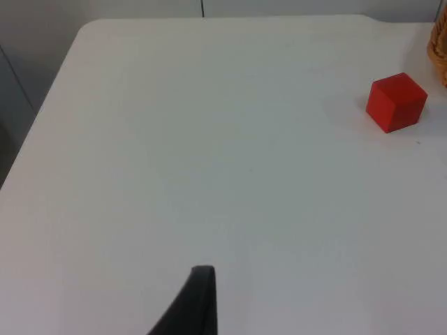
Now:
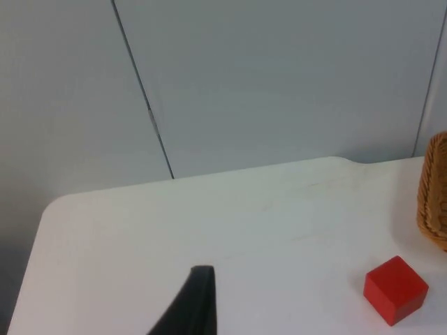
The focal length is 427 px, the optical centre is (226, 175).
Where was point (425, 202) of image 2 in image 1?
[438, 35]
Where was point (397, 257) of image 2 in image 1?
[403, 73]
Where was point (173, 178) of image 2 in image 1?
[203, 16]
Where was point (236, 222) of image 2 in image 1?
[258, 54]
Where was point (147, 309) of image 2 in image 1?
[169, 105]
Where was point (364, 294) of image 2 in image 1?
[367, 110]
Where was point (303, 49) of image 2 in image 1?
out of view
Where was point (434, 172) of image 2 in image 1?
out of view
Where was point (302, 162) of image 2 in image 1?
[327, 16]
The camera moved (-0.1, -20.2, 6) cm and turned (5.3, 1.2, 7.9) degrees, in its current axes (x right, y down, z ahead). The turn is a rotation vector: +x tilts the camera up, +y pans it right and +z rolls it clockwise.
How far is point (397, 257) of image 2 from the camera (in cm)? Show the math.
Same point in image 1: (403, 73)
Lens distortion: small
Without the rotation = (403, 73) rotated by (-5.3, -1.2, -7.9) degrees = (377, 93)
Parallax in y = 93 − 257 = -164 px
Pixels from centre = 93 − 175 = -82 px
Depth = (focal length × move down − pixels from centre × move ahead) / parallax = (427 × (-20.2) − (-82) × 6) / (-164) = (-8625.4 − (-492)) / (-164) = -8133.4 / (-164) = 49.6 cm
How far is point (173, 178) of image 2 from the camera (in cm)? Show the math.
Same point in image 1: (203, 16)
Lens distortion: small
Without the rotation = (203, 16) rotated by (-5.3, -1.2, -7.9) degrees = (176, 64)
Parallax in y = 64 − 178 = -114 px
Pixels from centre = 64 − 175 = -111 px
Depth = (focal length × move down − pixels from centre × move ahead) / parallax = (427 × (-20.2) − (-111) × 6) / (-114) = (-8625.4 − (-666)) / (-114) = -7959.4 / (-114) = 69.8 cm
